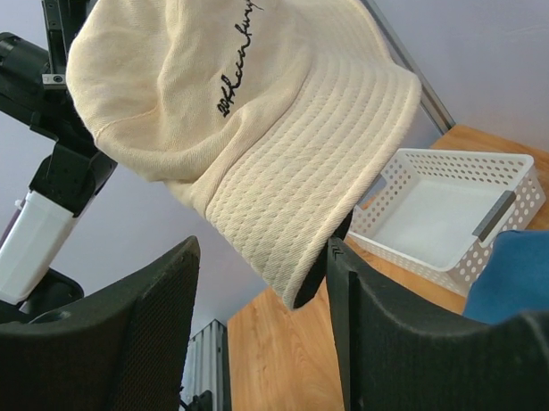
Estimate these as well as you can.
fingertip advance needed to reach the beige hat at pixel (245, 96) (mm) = 54
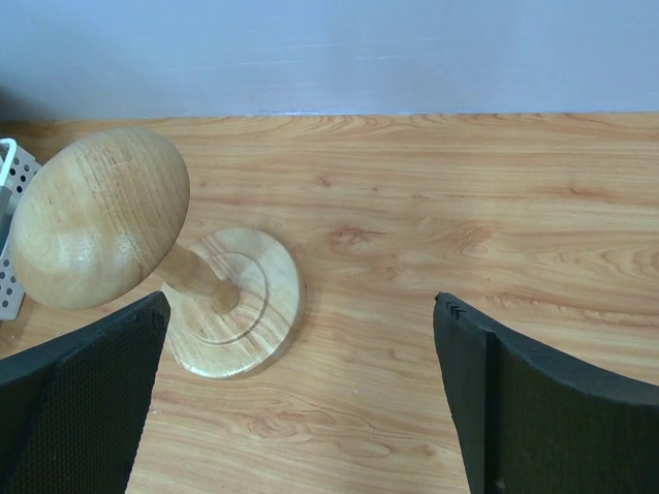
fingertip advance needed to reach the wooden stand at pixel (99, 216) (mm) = 87
